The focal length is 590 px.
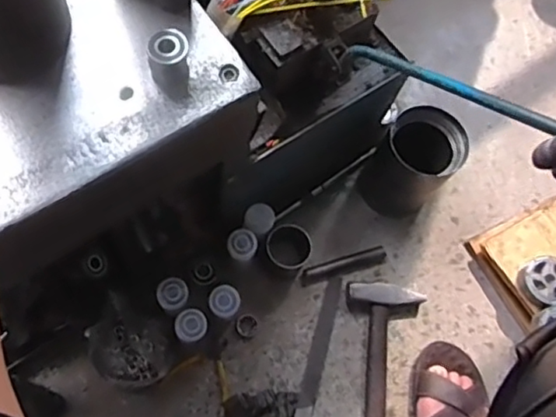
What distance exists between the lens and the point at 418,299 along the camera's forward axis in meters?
0.95

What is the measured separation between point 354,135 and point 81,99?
1.800 ft

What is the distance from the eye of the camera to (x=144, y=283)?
88.4 centimetres

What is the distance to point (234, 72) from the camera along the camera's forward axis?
23.04 inches

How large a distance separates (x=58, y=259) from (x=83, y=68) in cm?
31.7

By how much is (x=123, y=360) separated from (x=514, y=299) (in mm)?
625

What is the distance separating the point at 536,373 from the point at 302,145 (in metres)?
0.53

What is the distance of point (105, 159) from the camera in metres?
0.53

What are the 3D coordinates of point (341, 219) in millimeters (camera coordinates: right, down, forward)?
(107, 18, 1029)

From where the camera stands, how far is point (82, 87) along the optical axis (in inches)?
22.01

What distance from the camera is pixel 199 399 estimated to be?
0.88m

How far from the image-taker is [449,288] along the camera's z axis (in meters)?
0.99

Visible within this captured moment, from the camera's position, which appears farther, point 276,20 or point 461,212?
point 461,212

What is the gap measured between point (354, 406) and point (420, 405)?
96mm

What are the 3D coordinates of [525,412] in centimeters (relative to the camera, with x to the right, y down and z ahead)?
(21.2, 17.7, 53.4)

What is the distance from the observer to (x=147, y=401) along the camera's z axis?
2.840 ft

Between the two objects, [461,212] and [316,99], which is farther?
[461,212]

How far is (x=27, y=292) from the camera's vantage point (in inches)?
29.67

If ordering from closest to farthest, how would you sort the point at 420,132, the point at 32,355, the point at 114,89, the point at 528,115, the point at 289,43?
1. the point at 528,115
2. the point at 114,89
3. the point at 289,43
4. the point at 32,355
5. the point at 420,132

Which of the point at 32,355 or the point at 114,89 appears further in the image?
the point at 32,355

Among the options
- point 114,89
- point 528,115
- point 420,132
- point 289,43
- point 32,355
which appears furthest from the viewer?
point 420,132

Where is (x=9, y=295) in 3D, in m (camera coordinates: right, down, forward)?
(-0.348, 0.112, 0.729)

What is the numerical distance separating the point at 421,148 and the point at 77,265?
1.828 feet
